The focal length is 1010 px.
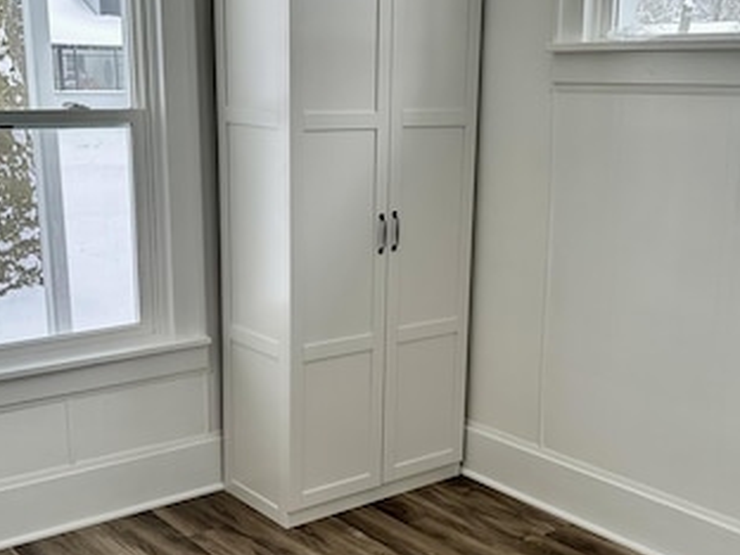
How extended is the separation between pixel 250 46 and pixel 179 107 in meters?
0.33

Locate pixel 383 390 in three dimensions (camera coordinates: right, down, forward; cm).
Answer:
(5, 40, 356)

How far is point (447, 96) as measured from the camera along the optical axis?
354 cm

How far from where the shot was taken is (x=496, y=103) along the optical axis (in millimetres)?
3581

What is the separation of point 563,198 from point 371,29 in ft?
2.76

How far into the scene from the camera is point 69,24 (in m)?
3.24

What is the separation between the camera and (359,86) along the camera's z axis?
10.9 feet

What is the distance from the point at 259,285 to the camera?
134 inches

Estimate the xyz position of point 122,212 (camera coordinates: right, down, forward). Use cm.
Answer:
(-83, -22, 342)

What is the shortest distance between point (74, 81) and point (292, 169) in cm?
75

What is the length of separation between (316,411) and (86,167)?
110 centimetres

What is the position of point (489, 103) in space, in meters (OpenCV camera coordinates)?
(0.43, -0.62, 3.60)

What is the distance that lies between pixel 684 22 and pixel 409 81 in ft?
2.97

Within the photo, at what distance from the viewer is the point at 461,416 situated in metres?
3.82

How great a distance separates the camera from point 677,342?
122 inches

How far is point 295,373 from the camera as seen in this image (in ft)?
10.9

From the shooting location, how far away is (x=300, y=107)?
318 cm

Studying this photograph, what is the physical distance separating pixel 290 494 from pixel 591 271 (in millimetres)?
1250
